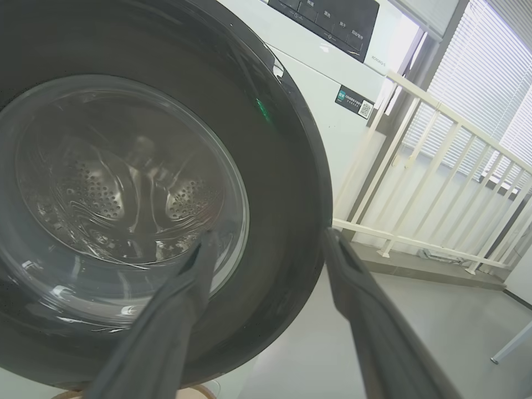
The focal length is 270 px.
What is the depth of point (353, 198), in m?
1.636
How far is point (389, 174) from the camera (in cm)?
159.6
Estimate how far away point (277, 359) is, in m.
0.789
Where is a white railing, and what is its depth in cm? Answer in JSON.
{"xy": [460, 233], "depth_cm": 196.5}
